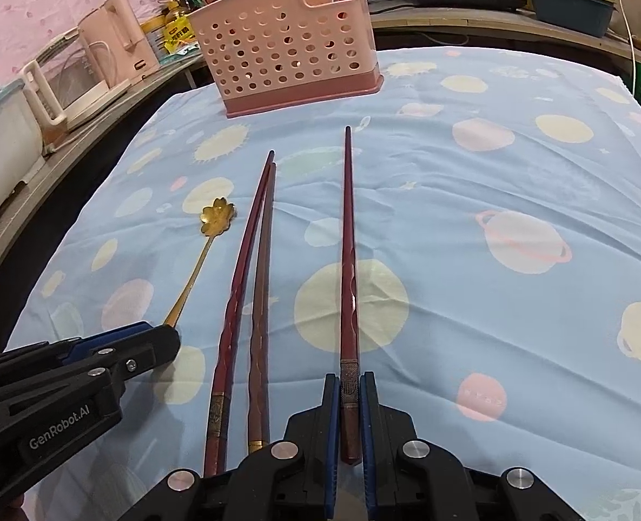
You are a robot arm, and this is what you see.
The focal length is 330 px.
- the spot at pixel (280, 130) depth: 0.30 metres
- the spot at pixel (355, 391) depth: 0.12 metres
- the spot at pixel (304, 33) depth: 0.28 metres
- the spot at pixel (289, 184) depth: 0.23 metres
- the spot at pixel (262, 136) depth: 0.30 metres
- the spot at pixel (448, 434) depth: 0.10 metres
